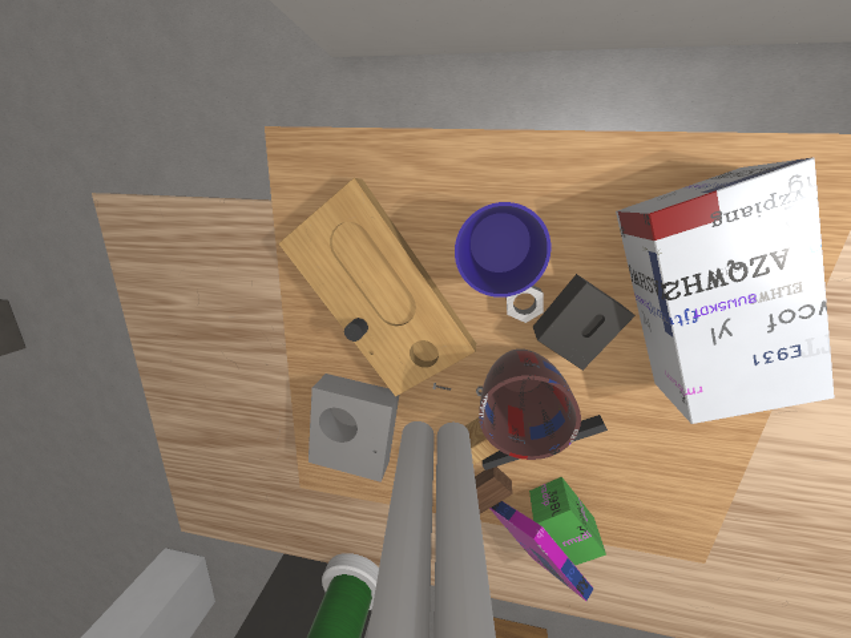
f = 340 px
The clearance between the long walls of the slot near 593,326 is 0.9 centimetres.
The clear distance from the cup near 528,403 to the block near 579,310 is 1.0 centimetres.
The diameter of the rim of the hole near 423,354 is 3.0 centimetres.
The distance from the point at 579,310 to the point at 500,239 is 9.2 centimetres.
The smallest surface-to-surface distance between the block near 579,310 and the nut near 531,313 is 0.6 centimetres.
